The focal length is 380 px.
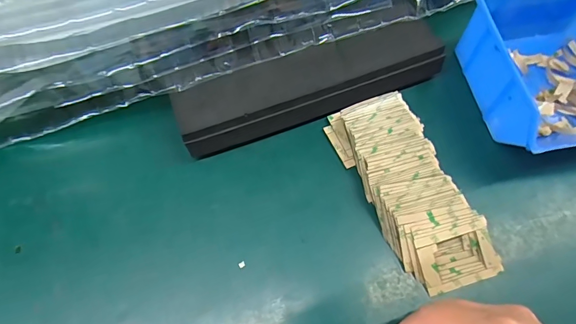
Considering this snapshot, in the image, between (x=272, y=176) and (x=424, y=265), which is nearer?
(x=424, y=265)

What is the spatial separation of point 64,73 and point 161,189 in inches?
4.27

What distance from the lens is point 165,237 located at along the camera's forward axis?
277 millimetres

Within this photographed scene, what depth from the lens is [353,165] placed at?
29.6 centimetres

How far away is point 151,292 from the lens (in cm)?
26.3

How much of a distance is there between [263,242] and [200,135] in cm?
9.1

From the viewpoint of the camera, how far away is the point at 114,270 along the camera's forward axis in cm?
27.0

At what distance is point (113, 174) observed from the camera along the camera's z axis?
0.299 metres

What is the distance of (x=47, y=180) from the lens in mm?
306

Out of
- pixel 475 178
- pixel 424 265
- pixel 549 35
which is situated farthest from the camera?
pixel 549 35

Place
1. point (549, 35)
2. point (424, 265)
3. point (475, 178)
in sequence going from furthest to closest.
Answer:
1. point (549, 35)
2. point (475, 178)
3. point (424, 265)

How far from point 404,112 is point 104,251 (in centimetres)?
24.8

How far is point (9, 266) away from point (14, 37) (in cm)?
16.2

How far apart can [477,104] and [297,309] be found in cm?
22.0

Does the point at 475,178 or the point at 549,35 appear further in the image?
the point at 549,35

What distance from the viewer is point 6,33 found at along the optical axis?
22.6cm

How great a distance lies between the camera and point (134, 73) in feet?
0.943

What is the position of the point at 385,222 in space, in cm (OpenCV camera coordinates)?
(6.9, 4.3, 26.9)

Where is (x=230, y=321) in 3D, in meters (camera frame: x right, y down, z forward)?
(-0.039, 0.107, 0.254)

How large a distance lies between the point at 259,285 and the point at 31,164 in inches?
8.41

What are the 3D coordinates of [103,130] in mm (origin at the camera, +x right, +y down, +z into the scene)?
(-153, -26, 315)

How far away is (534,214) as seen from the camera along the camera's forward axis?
280 millimetres

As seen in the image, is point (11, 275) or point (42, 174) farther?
point (42, 174)
